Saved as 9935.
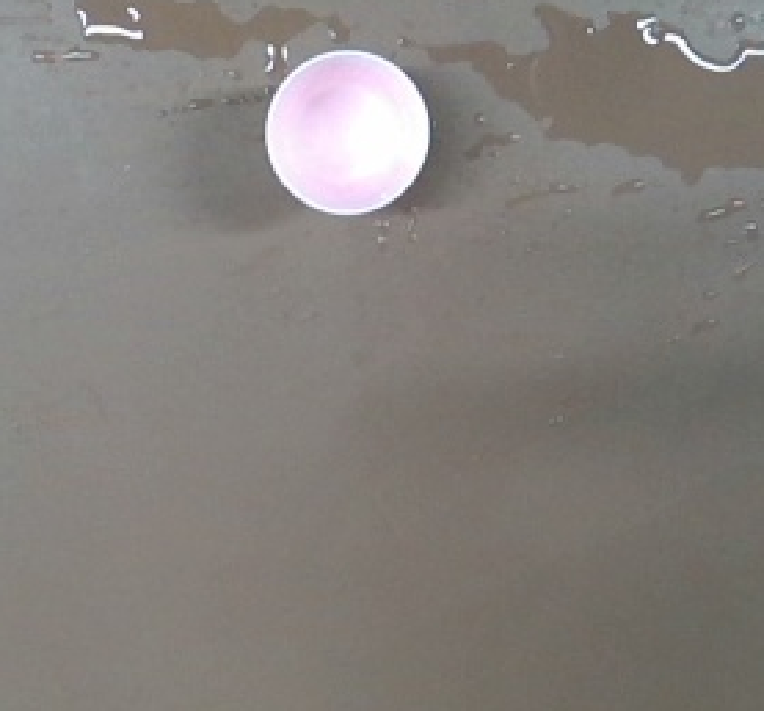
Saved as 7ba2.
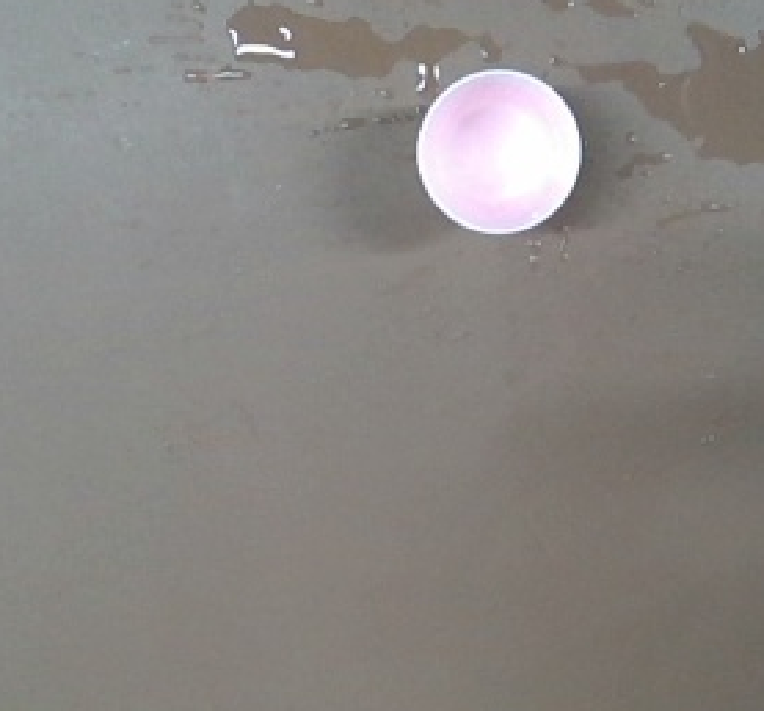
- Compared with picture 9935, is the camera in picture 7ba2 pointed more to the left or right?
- left
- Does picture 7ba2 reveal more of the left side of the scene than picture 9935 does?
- yes
